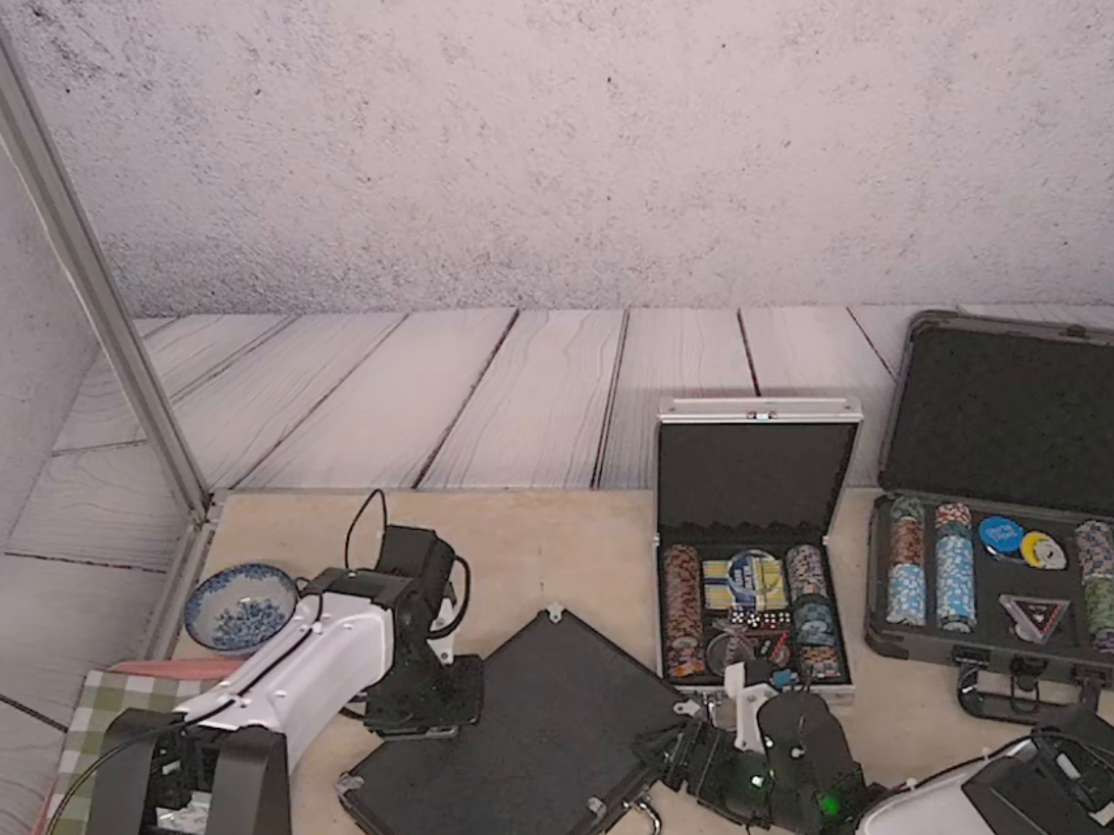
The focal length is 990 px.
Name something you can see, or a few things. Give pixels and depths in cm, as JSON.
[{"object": "large black poker case", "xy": [1034, 515], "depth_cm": 112.6}, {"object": "yellow blind button", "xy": [1037, 549], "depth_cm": 110.3}, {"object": "triangular all-in button", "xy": [1036, 619], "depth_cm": 104.9}, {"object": "blue small blind button", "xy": [1002, 535], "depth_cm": 110.9}]
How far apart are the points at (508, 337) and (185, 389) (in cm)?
38.8
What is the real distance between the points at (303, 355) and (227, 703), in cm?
67.1
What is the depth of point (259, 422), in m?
1.19
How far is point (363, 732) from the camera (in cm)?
86.0
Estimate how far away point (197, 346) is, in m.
1.10
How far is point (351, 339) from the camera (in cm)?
110.1
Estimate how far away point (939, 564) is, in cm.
108.5
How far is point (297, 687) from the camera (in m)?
0.58
